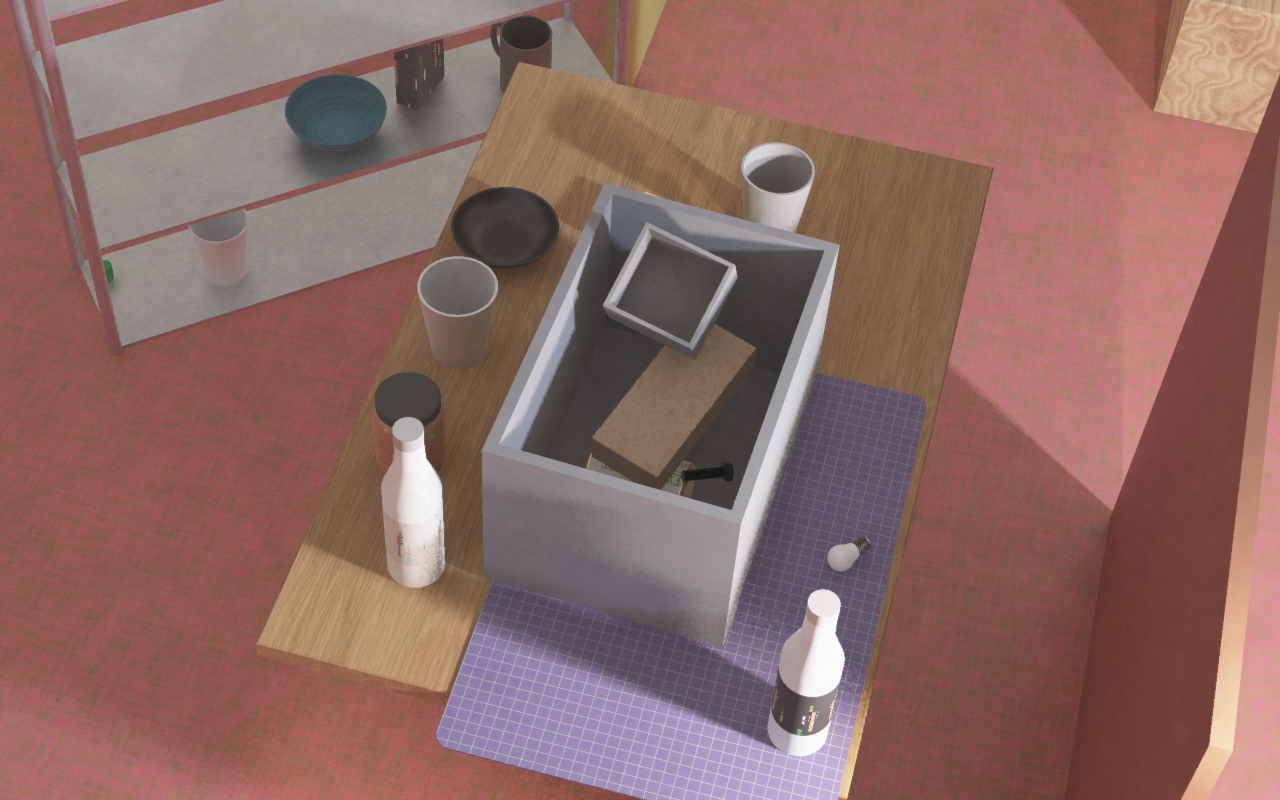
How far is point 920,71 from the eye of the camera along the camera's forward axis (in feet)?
12.116

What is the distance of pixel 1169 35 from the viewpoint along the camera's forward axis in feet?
12.165

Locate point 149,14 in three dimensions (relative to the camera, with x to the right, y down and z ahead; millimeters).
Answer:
(-847, -666, 3688)

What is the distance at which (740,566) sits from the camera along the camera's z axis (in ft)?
7.000

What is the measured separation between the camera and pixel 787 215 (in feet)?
8.128

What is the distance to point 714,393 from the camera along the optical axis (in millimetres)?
2228

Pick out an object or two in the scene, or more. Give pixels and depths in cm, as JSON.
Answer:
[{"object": "bin", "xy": [670, 290], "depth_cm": 225.9}, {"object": "jar", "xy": [413, 403], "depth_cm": 223.3}]

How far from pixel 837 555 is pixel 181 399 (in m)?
1.302

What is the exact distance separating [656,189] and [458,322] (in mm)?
387

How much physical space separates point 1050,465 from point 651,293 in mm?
1112

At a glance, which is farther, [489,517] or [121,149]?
[121,149]

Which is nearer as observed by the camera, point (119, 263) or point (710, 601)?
point (710, 601)

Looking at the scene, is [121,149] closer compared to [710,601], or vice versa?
[710,601]

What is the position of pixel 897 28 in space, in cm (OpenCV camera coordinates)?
(45.3, -65.4, 375.9)

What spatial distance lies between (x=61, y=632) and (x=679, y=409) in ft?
3.697

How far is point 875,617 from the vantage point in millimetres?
2220

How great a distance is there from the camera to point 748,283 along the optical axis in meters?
2.315

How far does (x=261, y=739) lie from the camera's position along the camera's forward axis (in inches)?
111.32
